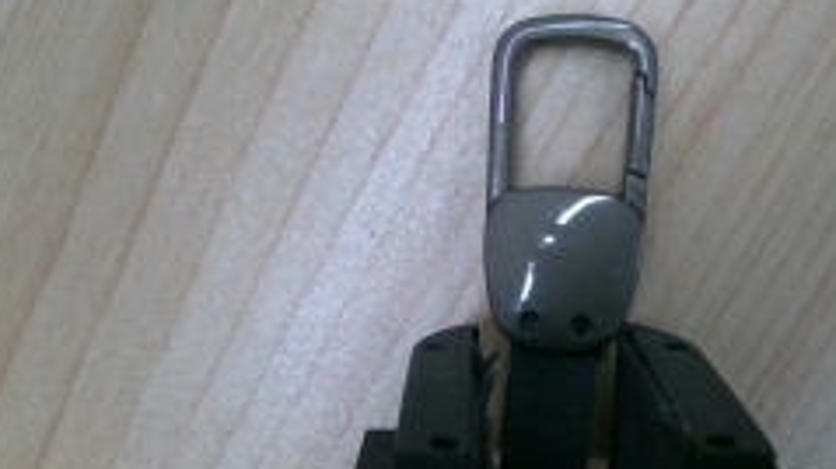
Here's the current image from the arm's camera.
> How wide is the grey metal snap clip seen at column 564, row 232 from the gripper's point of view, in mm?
21 mm
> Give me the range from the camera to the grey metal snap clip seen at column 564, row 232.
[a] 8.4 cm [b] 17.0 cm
a
